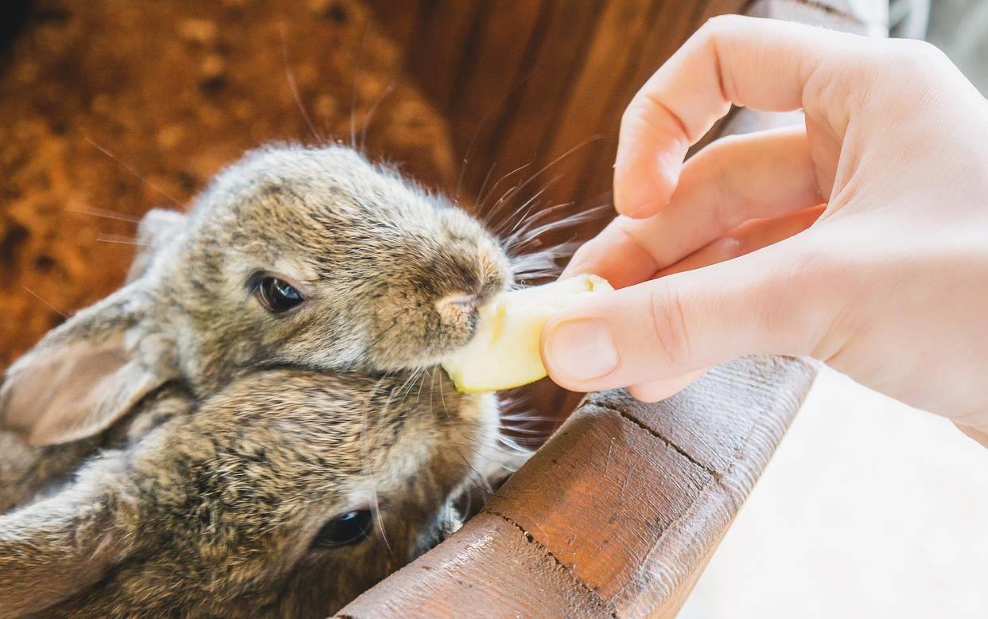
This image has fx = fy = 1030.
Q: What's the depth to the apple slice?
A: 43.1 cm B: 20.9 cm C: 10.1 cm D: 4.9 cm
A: B
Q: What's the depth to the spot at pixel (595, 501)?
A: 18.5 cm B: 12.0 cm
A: A
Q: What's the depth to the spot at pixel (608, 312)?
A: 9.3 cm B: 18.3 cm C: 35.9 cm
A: B
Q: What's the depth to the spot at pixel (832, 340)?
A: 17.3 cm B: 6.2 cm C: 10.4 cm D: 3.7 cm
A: A
